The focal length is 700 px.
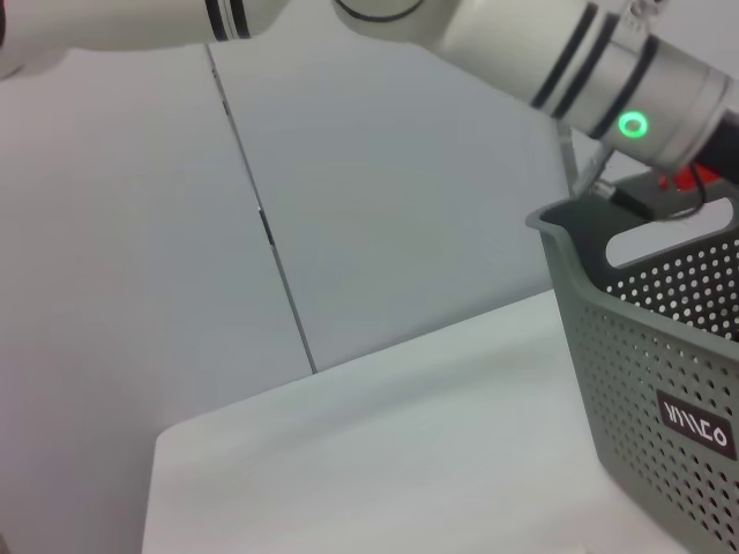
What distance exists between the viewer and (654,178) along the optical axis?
526 mm

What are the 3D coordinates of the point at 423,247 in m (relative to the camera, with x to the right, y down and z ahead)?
(0.059, -0.040, 0.883)

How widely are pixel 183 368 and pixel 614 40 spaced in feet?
2.141

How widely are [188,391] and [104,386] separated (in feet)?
0.313

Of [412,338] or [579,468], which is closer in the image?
[579,468]

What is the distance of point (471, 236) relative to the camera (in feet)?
2.935

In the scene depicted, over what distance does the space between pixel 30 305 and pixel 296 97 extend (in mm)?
379

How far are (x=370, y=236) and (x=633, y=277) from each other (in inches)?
15.37

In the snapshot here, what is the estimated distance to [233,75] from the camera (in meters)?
0.790

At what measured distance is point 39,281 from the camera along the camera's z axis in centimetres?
78.7

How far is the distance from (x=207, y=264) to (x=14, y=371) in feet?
0.798

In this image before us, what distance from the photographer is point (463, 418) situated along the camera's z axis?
2.132 feet

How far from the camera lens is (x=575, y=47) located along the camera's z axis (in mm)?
339

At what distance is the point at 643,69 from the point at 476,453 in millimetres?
352

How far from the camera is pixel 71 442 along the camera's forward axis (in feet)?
2.723

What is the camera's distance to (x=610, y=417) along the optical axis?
0.453 meters

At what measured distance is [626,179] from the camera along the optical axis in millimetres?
524

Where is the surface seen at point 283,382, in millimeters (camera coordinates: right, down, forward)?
(-116, 129, 872)

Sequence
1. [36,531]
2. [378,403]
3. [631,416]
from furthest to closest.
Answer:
[36,531]
[378,403]
[631,416]

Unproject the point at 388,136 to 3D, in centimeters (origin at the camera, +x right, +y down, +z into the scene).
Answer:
(1.4, -17.2, 84.2)

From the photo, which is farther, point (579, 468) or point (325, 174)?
point (325, 174)

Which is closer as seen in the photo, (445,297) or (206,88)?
(206,88)

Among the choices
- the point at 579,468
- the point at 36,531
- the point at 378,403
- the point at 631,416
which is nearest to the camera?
the point at 631,416
